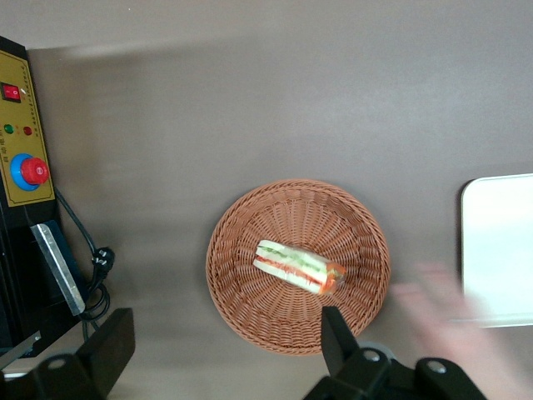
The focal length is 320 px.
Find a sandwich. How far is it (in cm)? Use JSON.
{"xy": [298, 267], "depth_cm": 47.8}
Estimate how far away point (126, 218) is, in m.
0.577
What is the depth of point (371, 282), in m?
0.531
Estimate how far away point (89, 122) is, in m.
0.555
